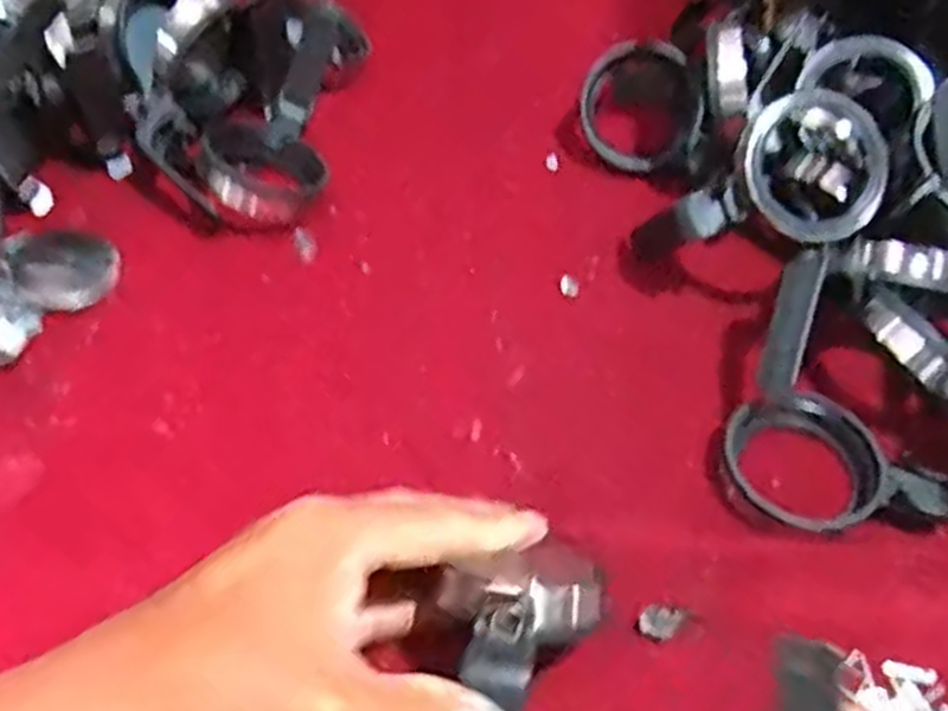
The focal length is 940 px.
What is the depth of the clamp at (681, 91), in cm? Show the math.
Opposite edges: (646, 39), (646, 174)
Real size ~ 8.3 cm
Size in the image = 174 - 39 = 135 px
Distance = focal length * real size / size in the image = 940 * 8.3 / 135 = 57.8 cm
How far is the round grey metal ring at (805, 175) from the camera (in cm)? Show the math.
Opposite edges: (817, 87), (817, 245)
Real size ~ 7.8 cm
Size in the image = 245 - 87 = 158 px
Distance = focal length * real size / size in the image = 940 * 7.8 / 158 = 46.4 cm
